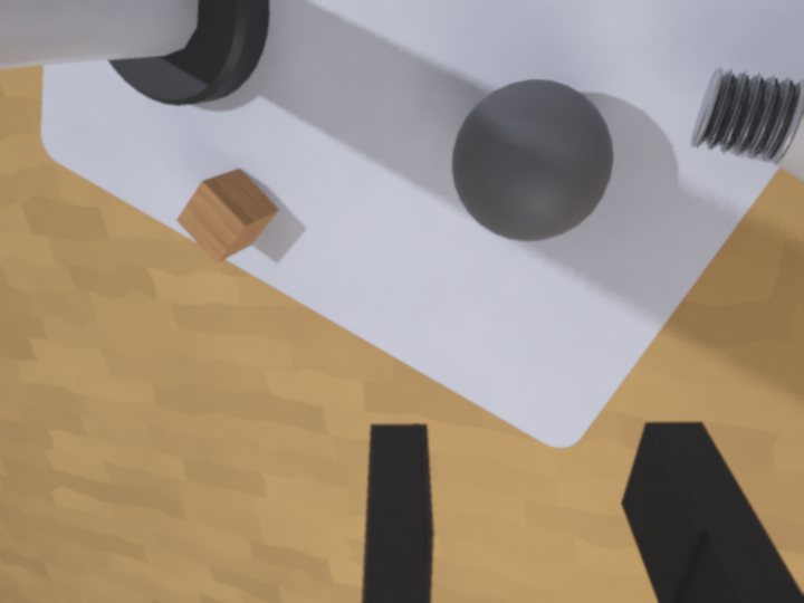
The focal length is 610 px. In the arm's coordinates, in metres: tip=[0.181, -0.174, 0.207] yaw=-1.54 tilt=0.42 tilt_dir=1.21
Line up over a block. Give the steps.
Block: pixel (227, 214)
Going straight down, the gripper lands at: (610, 215)
Offset right in the picture ≈ -0.165 m
Offset up in the picture ≈ -0.010 m
Picture right, in the arm's axes = (cos(yaw), sin(yaw)) = (cos(-1.54), sin(-1.54)) = (0.031, -1.000)
Picture up, in the arm's axes = (-sin(yaw), cos(yaw)) = (1.000, 0.031)
Move = offset right · picture right + offset up · picture up = -0.165 · (0.031, -1.000) + (-0.010) · (1.000, 0.031) = (-0.015, 0.165) m
Target = tip + move = (0.181, -0.174) + (-0.015, 0.165) = (0.166, -0.009) m
Distance to move = √((-0.015)² + 0.165²) = 0.166 m
Lined up before the move (within 0.02 m)? 0.166 ≥ 0.02, so no
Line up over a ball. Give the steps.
Ball: pixel (532, 160)
Going straight down, the gripper lands at: (610, 215)
Offset right in the picture ≈ -0.023 m
Offset up in the picture ≈ 0.031 m
Picture right, in the arm's axes = (cos(yaw), sin(yaw)) = (cos(-1.54), sin(-1.54)) = (0.031, -1.000)
Picture up, in the arm's axes = (-sin(yaw), cos(yaw)) = (1.000, 0.031)
Move = offset right · picture right + offset up · picture up = -0.023 · (0.031, -1.000) + 0.031 · (1.000, 0.031) = (0.030, 0.024) m
Target = tip + move = (0.181, -0.174) + (0.030, 0.024) = (0.211, -0.150) m
Distance to move = √(0.030² + 0.024²) = 0.038 m
Lined up before the move (within 0.02 m)? 0.038 ≥ 0.02, so no
